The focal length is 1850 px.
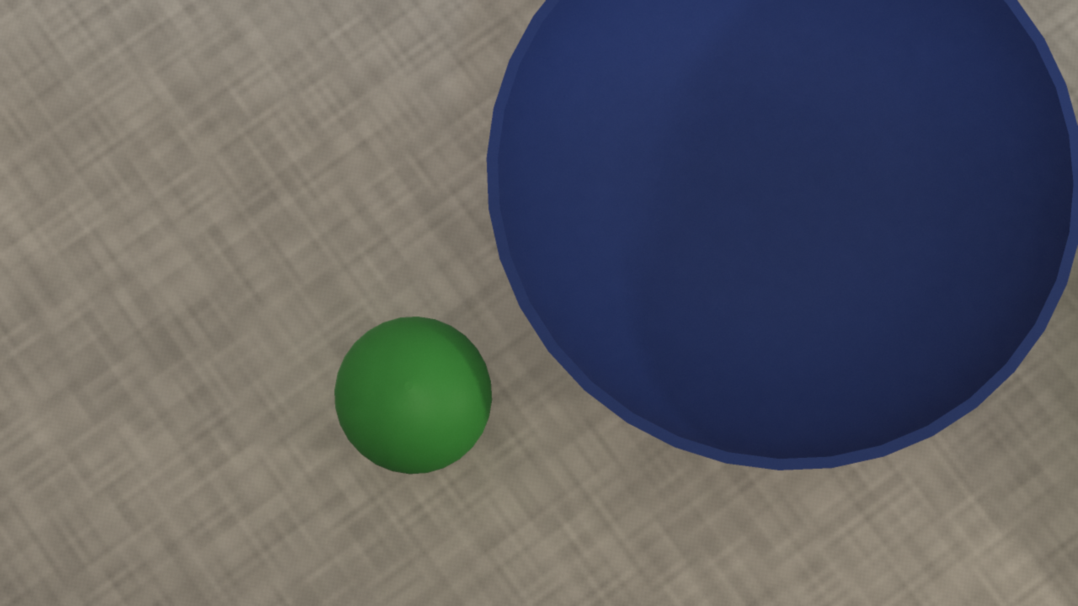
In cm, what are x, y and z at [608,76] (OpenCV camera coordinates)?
(2.0, -6.5, 52.7)

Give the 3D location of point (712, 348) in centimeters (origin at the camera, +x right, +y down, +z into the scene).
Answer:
(4.9, 1.3, 52.2)

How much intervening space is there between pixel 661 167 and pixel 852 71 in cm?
6.2

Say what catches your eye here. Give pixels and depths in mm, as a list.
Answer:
- bowl [785, 214]: 531 mm

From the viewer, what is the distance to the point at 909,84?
0.531 metres

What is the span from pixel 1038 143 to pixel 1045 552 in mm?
115

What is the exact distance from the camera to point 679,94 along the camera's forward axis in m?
0.536

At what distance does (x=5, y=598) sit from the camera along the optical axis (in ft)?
1.692

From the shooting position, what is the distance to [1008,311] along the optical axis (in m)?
0.500

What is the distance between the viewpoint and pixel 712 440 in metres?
0.489

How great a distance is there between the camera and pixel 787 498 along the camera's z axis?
0.522 m

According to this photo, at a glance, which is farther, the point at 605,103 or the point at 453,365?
the point at 605,103

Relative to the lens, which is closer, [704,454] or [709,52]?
[704,454]

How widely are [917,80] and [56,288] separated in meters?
0.253

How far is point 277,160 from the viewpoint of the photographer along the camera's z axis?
53.7cm

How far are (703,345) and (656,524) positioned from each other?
5.2 centimetres

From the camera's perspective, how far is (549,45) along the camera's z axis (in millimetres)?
508
